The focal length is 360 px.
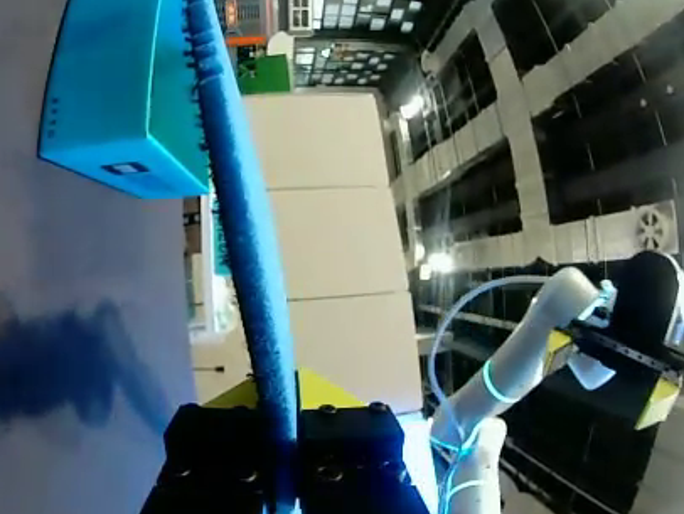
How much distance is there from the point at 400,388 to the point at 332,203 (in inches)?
52.51

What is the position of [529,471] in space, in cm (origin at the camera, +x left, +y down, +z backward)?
(-419.5, 455.3, -584.2)

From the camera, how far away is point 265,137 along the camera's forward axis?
2500 millimetres

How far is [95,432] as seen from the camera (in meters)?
0.353

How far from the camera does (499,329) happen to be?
7031 mm

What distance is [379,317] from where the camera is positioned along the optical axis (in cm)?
228.7

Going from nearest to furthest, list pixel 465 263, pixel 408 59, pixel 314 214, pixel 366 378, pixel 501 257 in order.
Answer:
pixel 366 378 → pixel 314 214 → pixel 501 257 → pixel 465 263 → pixel 408 59

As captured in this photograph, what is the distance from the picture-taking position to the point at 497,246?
290.21 inches

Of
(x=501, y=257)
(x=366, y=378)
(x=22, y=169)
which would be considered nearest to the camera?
(x=22, y=169)

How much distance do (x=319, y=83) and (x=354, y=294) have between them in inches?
372.19

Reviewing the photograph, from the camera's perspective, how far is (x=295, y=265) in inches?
91.20

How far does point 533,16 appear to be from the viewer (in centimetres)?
521.6

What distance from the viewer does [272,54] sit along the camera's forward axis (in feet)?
29.545

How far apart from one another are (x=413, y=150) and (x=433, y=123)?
3.493 feet

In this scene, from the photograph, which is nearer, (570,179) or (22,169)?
(22,169)

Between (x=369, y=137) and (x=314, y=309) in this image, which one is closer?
(x=314, y=309)

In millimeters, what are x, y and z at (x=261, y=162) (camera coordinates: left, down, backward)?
(570, -682, -2463)

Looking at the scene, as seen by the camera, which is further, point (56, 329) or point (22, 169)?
point (56, 329)

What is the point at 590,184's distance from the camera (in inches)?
200.49

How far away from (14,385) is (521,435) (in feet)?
26.979

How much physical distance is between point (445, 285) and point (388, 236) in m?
6.975

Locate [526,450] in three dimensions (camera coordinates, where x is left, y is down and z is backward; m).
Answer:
(-4.066, 4.098, -6.031)

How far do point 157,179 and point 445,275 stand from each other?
29.712 feet
